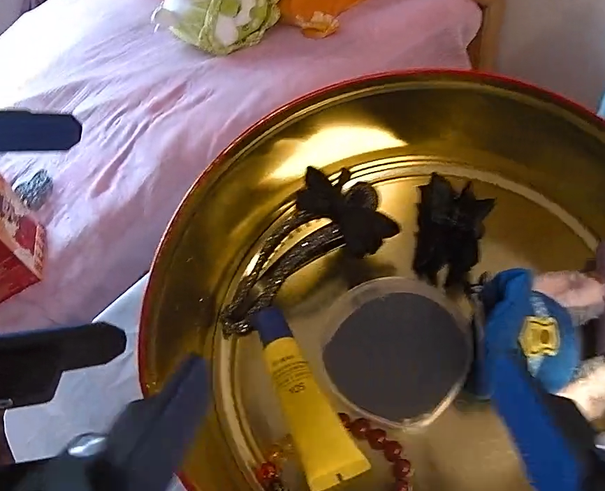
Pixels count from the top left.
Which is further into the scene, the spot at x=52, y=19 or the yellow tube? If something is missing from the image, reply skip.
The spot at x=52, y=19 sits farther back.

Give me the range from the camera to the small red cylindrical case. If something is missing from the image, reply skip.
skip

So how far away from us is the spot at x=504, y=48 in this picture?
103.6 cm from the camera.

